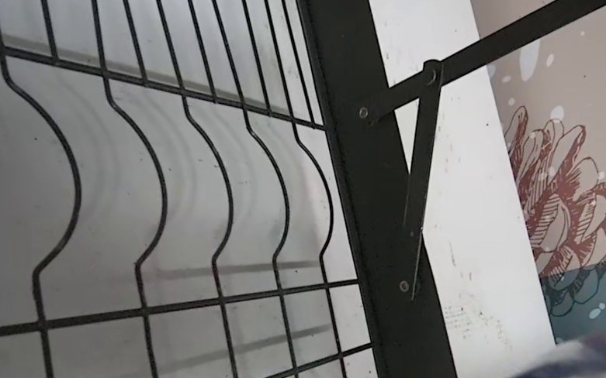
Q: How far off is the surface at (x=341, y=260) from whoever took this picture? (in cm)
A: Somewhere near 30 centimeters.
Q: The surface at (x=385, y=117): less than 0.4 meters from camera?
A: Yes.
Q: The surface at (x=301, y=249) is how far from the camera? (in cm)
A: Roughly 28 centimeters.
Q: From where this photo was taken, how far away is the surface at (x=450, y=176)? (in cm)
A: Around 50 centimeters.
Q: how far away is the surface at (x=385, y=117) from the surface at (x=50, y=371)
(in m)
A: approx 0.20 meters
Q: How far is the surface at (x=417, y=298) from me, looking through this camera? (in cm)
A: I'd estimate 27 centimeters.
